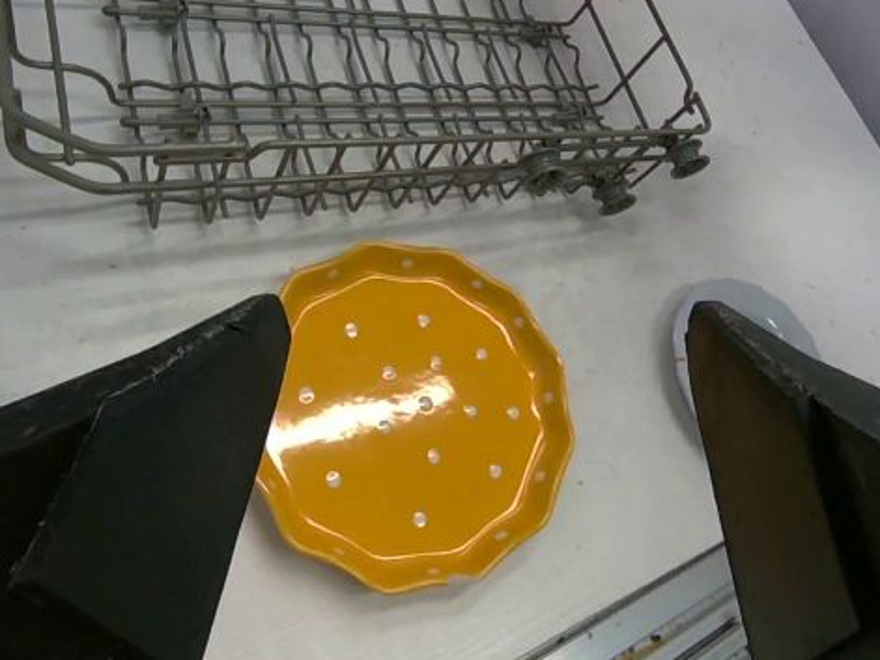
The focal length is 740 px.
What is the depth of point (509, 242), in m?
0.516
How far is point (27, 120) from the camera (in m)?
0.308
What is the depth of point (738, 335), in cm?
11.8
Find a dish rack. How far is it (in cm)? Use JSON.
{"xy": [292, 6], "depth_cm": 51.8}
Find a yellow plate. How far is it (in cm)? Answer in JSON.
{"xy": [421, 442], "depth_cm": 41.4}
